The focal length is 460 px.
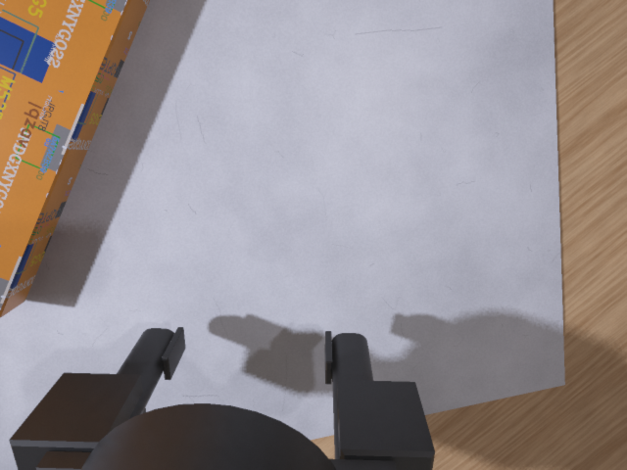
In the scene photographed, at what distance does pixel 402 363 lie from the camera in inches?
8.58

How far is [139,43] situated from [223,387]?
14.9 centimetres

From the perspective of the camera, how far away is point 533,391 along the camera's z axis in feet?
0.758

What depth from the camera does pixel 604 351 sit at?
0.773 feet

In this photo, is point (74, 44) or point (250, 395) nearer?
point (74, 44)

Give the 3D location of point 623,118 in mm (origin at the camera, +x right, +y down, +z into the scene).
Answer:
(145, -54, 214)

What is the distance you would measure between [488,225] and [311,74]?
0.105 m

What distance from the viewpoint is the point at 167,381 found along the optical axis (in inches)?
7.99

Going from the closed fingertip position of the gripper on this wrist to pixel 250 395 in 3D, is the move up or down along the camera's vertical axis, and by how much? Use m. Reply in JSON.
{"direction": "down", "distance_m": 0.033}

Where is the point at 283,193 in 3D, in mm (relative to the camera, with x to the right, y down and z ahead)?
(-13, -18, 195)

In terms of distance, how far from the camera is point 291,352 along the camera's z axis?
0.685 ft

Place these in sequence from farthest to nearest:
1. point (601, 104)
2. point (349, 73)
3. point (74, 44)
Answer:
1. point (601, 104)
2. point (349, 73)
3. point (74, 44)

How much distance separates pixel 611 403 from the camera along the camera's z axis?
0.242m

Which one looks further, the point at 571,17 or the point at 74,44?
the point at 571,17

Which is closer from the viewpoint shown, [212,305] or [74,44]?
[74,44]

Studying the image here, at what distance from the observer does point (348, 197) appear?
200 millimetres

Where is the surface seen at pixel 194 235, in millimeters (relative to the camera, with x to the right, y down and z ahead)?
(-50, 0, 193)

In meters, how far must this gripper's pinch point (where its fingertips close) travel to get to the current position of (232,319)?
0.029

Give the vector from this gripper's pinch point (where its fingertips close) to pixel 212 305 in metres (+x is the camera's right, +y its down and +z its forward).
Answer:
(-0.022, -0.009, 0.023)

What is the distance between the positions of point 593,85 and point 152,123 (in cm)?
19.6

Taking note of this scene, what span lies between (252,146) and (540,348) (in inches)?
6.72

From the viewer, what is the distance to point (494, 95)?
0.659ft

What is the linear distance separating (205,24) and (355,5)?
0.061m

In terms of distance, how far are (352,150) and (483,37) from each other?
0.243ft

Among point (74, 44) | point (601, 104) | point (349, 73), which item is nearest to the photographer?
point (74, 44)

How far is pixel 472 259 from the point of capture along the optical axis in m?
0.214

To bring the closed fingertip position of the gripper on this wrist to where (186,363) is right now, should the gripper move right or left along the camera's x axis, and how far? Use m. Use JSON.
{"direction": "left", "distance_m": 0.034}
